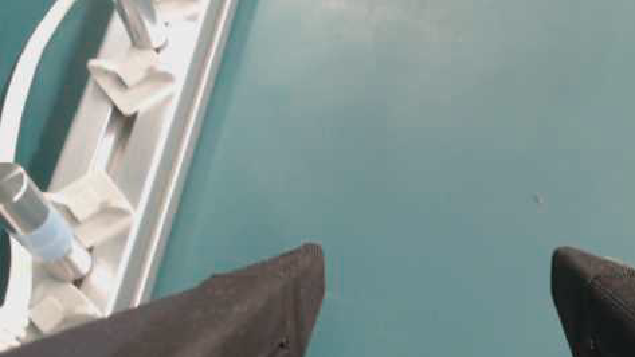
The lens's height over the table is 260 millimetres.
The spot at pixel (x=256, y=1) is 0 millimetres above the table.
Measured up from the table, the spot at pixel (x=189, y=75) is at 26 millimetres.
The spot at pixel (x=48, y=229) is 61 millimetres above the table.
